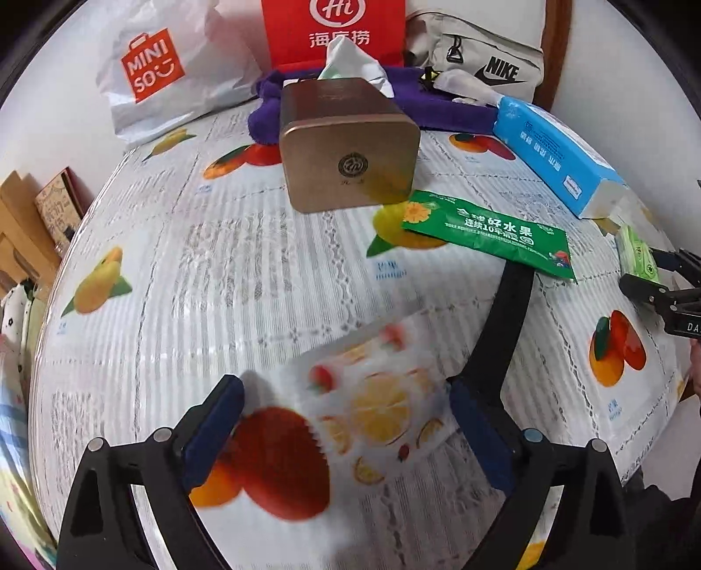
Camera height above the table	116 millimetres
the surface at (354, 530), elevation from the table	0 millimetres
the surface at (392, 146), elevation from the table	43 millimetres
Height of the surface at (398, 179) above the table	18 millimetres
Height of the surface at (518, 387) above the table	0 millimetres
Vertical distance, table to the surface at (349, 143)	47 millimetres
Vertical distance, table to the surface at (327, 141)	50 millimetres
